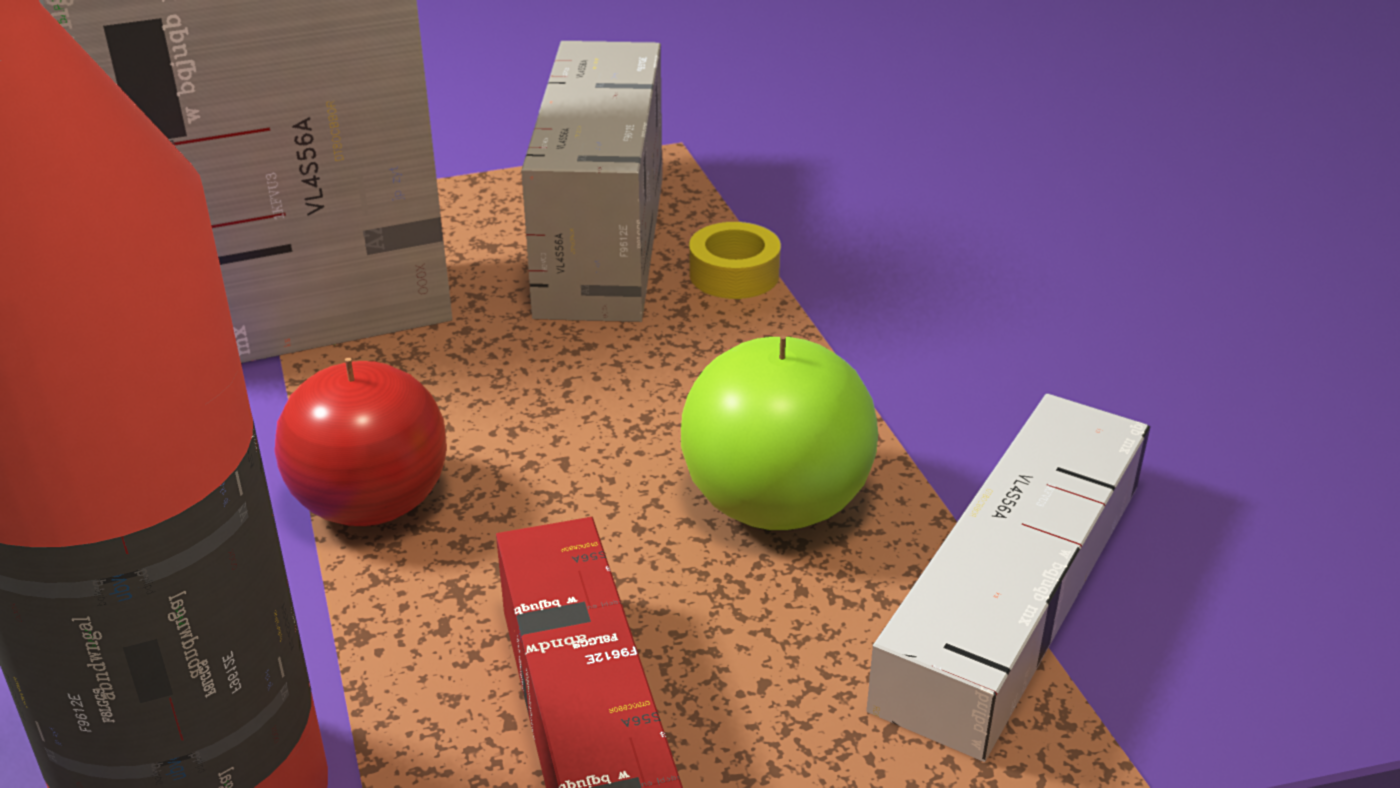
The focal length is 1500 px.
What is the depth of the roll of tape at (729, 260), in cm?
78.3
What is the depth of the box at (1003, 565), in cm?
58.5
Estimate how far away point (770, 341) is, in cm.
62.1
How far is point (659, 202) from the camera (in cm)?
87.3
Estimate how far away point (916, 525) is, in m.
0.640
